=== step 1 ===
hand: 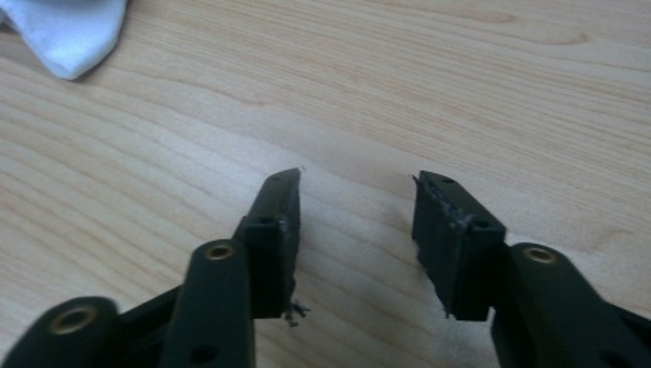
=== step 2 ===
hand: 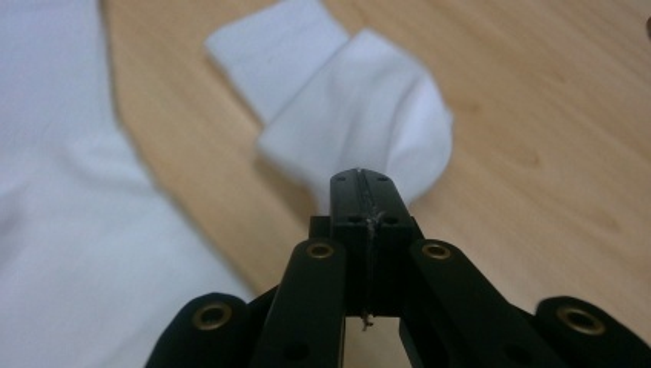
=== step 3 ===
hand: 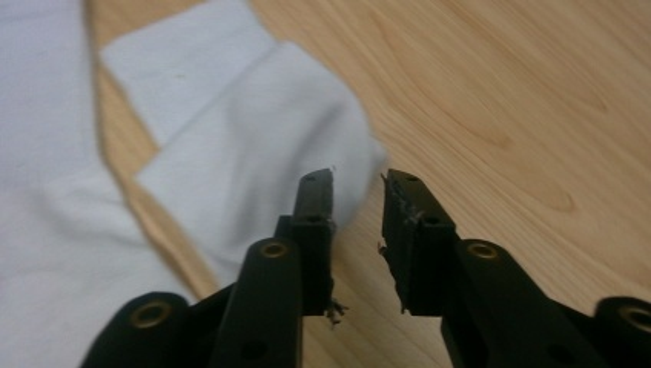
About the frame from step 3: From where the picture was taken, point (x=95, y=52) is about 0.15m away.
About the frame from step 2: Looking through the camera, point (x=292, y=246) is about 0.15m away.
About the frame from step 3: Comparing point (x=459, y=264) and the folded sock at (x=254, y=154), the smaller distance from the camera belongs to point (x=459, y=264).
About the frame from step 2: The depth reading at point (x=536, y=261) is 0.16m.
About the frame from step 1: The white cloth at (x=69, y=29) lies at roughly 0.14m from the camera.
